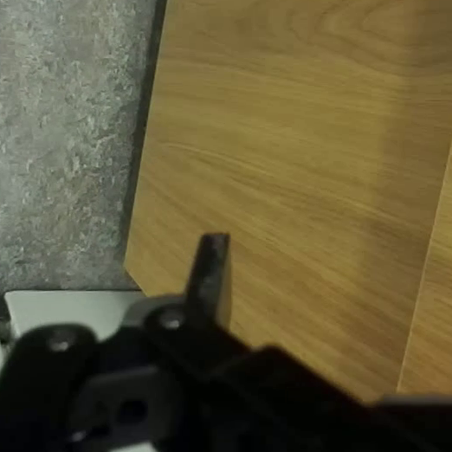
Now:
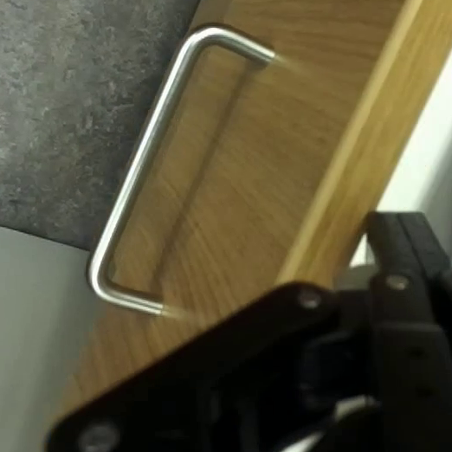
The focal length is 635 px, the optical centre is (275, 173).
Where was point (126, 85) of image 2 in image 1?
[105, 116]
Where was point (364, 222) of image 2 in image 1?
moved
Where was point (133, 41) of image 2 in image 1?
[102, 72]
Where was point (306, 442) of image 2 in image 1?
moved
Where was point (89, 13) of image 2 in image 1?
[50, 53]
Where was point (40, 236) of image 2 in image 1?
[56, 290]
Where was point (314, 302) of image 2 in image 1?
on the gripper
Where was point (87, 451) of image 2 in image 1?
on the gripper
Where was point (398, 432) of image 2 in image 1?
on the gripper
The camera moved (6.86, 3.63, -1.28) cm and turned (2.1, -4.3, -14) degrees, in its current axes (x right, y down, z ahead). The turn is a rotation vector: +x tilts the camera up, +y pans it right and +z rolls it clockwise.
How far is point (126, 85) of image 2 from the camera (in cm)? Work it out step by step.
Match in image 1: (105, 116)
Lens distortion: small
Without the rotation = (105, 116) rotated by (-2.1, 4.3, 14) degrees = (171, 107)
Disparity in x = 171 - 126 = 45 px
Pixels from centre = 171 - 275 = -104 px
Depth = (focal length * move right - pixels from centre * move ahead) / disparity = (635 * 6.86 - (-104) * (-1.28)) / 45 = (4356.1 - 133.12) / 45 = 4222.98 / 45 = 93.8 cm
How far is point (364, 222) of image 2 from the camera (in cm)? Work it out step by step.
Match in image 1: it moved, so can't triangulate
Estimated depth ~ 17.3 cm
